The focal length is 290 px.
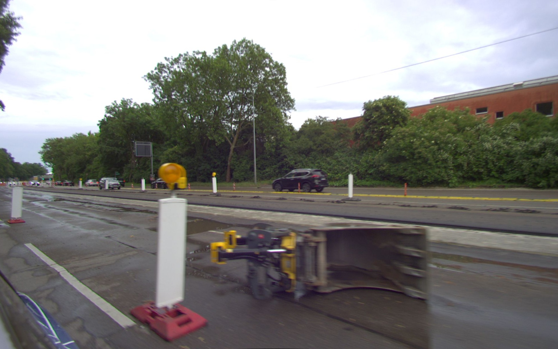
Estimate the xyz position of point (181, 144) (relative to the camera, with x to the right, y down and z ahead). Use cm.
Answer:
(-1728, -516, 5351)

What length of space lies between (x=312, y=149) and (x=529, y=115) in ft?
59.7

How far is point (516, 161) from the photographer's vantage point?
17.8 metres

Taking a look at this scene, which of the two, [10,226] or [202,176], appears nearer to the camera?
[10,226]

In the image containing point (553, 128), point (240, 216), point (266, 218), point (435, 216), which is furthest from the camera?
point (553, 128)

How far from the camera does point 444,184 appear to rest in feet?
68.4

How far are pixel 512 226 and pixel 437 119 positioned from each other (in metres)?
18.9

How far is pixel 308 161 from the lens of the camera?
105ft

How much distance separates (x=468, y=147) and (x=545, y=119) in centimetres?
432

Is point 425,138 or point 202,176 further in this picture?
point 202,176

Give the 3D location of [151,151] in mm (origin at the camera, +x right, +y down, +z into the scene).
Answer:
(-21531, -3717, 50532)

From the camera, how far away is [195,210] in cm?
1385

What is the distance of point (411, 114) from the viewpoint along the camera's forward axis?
3071 cm

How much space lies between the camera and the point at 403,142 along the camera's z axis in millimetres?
21807

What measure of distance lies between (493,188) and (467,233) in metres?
15.2

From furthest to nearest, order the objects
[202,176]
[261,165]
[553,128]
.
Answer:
[202,176] > [261,165] > [553,128]

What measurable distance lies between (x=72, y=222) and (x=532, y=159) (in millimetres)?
24012

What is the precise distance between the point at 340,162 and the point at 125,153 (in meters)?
53.8

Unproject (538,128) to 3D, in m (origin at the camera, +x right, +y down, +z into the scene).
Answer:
(17.38, -2.87, 19.08)

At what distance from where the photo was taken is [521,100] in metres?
24.3

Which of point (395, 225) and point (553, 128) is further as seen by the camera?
point (553, 128)

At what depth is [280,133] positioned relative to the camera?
110 feet

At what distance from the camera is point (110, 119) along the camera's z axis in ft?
186
